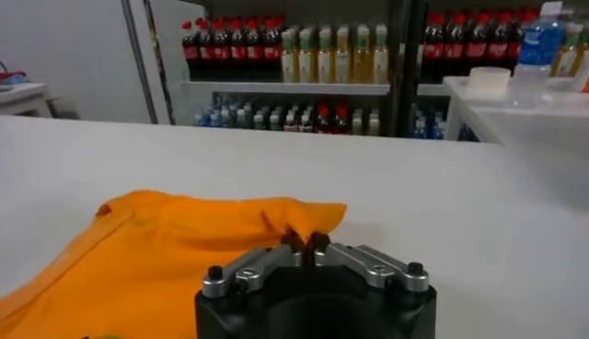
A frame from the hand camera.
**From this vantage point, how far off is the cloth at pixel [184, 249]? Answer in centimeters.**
The cloth at pixel [184, 249] sits about 27.3 centimeters away.

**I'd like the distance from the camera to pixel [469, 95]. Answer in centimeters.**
Maybe 77.6 centimeters.

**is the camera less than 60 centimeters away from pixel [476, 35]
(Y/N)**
N

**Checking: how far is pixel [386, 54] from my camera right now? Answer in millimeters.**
1119 millimeters.

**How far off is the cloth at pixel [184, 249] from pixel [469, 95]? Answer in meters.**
That's roughly 0.787 meters.

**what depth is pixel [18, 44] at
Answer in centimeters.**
207.8 centimeters or so.

